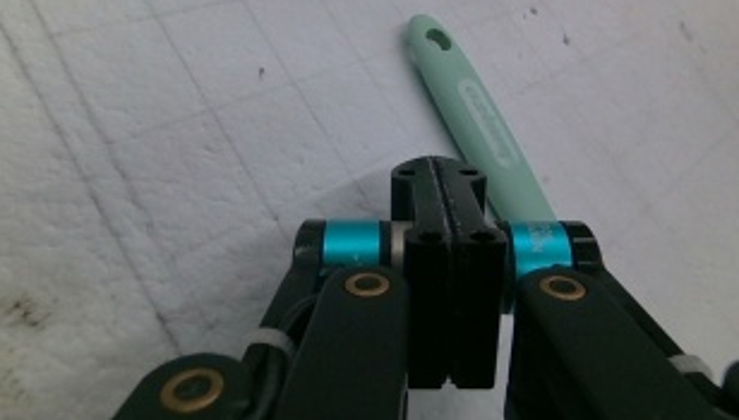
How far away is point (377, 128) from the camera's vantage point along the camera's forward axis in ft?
0.389

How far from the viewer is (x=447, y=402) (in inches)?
3.98

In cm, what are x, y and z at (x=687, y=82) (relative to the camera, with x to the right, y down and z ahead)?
(11.7, -4.7, 18.5)

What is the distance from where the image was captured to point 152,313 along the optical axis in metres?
0.086

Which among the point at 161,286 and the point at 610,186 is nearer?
the point at 161,286

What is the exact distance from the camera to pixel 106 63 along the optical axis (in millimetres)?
98

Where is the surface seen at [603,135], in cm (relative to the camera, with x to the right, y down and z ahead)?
(7.0, -2.2, 15.2)

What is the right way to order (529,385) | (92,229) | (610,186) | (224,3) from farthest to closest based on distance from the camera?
1. (610,186)
2. (224,3)
3. (92,229)
4. (529,385)

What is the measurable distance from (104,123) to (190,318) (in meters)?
0.038

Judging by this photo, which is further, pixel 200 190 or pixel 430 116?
pixel 430 116

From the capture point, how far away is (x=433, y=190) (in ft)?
0.269

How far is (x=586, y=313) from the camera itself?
0.061 m

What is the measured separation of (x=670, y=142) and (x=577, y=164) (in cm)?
4.8

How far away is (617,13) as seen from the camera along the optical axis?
0.183 meters

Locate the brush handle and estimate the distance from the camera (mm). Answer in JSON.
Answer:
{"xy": [464, 106], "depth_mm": 122}

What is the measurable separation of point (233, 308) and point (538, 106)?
10.0 cm

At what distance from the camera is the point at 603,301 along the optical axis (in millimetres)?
63

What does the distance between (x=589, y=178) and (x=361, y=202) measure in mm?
71
